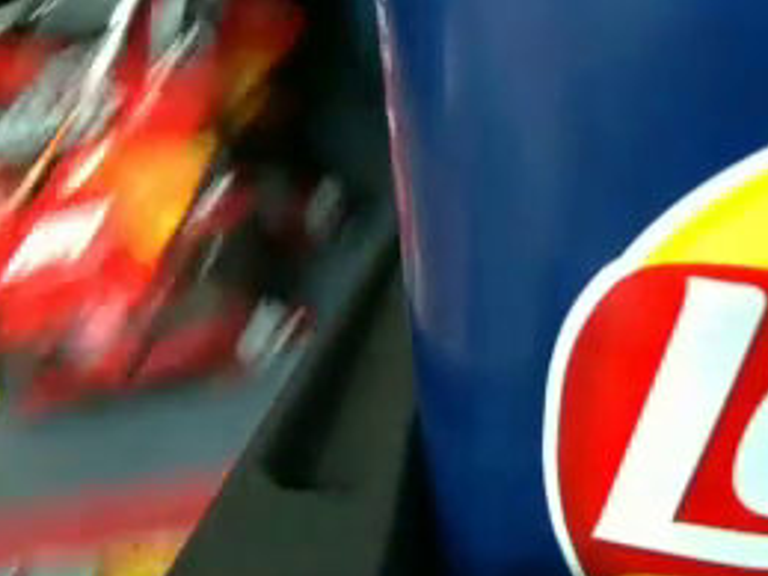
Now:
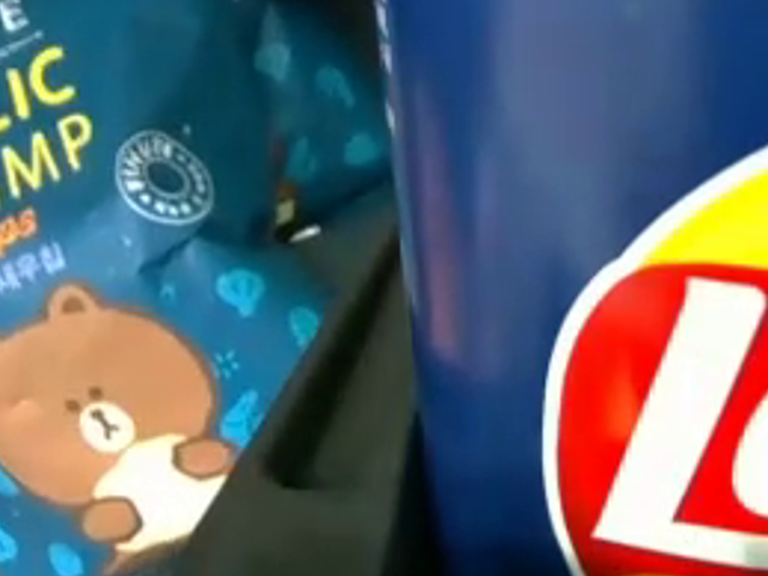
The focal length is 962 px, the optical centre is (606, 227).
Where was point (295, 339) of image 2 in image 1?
hidden
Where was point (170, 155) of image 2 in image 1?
hidden
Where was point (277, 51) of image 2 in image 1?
out of view
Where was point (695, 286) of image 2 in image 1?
moved
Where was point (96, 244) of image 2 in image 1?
hidden
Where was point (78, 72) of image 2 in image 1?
out of view
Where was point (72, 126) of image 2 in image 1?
out of view
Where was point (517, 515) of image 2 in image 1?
on the gripper
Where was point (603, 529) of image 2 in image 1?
on the gripper
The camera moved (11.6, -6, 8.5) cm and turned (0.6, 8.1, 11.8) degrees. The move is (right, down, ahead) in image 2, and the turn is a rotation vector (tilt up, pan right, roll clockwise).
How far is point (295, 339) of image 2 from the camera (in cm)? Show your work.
In image 1: hidden, so can't triangulate
Depth ≈ 33.2 cm
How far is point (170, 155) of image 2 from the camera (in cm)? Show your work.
In image 1: hidden, so can't triangulate
Depth ≈ 31.9 cm
